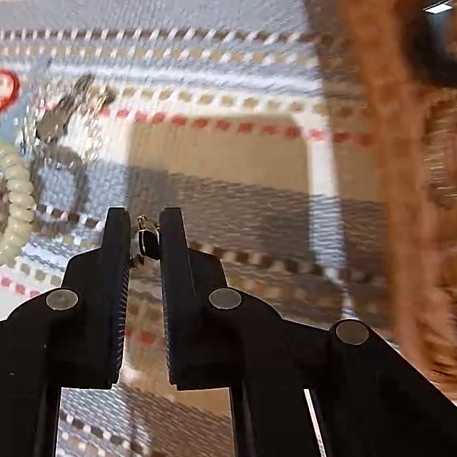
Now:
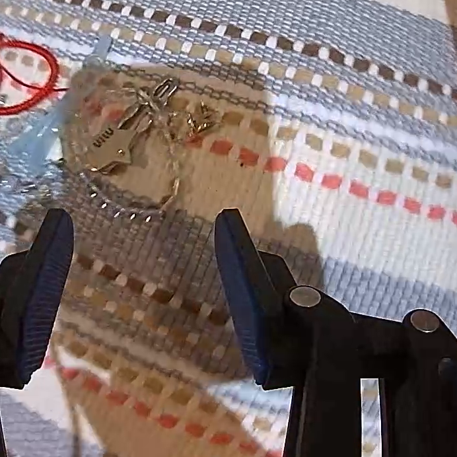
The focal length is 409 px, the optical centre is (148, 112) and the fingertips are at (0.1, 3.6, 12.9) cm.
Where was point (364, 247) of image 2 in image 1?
[232, 167]
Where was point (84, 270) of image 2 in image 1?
[42, 214]
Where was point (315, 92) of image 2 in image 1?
[185, 62]
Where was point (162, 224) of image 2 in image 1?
[88, 171]
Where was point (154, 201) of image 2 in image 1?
[80, 156]
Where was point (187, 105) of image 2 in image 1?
[100, 89]
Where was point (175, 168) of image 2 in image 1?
[92, 132]
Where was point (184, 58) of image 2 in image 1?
[97, 59]
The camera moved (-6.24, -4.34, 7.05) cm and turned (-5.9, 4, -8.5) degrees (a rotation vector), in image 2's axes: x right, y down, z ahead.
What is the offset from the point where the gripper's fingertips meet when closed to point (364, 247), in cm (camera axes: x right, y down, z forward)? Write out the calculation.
Match in image 1: (232, 167)
Lens distortion: too large to triangulate
Depth by eye: about 14.4 cm
Right of the camera: about 8.9 cm
Down from the camera: about 5.5 cm
From the fingertips = (right, down, depth) - fingertips = (8.9, 5.5, 14.4) - (0.1, 3.6, 12.9) = (8.8, 1.9, 1.5) cm
Is that point where the fingertips would close? no
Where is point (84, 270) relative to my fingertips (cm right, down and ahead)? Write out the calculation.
Match in image 1: (42, 214)
Lens distortion: significant, but it mostly cancels in the depth
With the camera's turn undone = (42, 214) rotated by (5.9, -4, 8.5) degrees = (2, 153)
Shift in y = 153 - 270 = -117 px
Pixels from centre = 153 - 112 = 41 px
Depth = (focal length * move down - pixels from centre * move ahead) / shift = (409 * (-4.34) - 41 * 7.05) / (-117) = (-1775.06 - 289.05) / (-117) = -2064.11 / (-117) = 17.6 cm
Right of the camera: about -2.9 cm
Down from the camera: about 7.3 cm
From the fingertips = (right, down, depth) - fingertips = (-2.9, 7.3, 17.6) - (0.1, 3.6, 12.9) = (-3.0, 3.7, 4.7) cm
Is that point where the fingertips would close? no
